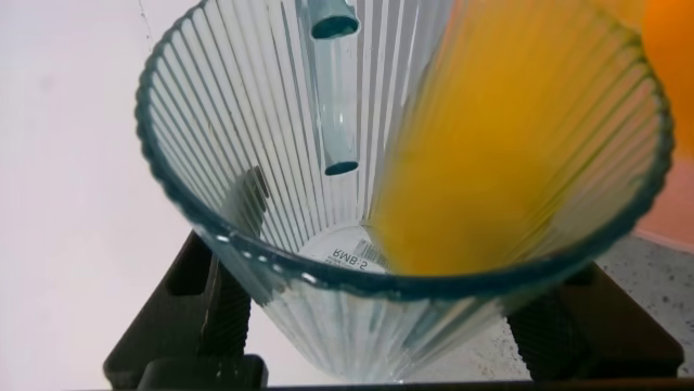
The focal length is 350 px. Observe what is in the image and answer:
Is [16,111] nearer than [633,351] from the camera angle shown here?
No

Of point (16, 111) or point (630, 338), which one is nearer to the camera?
point (630, 338)

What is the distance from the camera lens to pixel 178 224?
392mm

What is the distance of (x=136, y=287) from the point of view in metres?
0.386

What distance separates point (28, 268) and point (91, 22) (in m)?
0.258

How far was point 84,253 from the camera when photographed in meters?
0.368

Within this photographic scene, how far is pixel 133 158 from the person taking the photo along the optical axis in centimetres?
37.1

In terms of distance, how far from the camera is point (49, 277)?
1.189ft

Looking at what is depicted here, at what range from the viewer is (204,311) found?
70 millimetres

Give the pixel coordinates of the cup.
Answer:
(271,141)

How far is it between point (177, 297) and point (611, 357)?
8.3 centimetres

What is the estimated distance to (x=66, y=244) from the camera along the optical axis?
363 millimetres

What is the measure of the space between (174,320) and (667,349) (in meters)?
0.089

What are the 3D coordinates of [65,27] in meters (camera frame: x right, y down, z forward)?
(-0.271, -0.164, 0.342)

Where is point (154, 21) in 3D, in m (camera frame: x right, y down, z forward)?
(-0.194, -0.180, 0.362)

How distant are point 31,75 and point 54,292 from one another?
22.1 cm

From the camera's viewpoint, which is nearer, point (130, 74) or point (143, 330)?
point (143, 330)

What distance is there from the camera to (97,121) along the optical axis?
1.174 feet
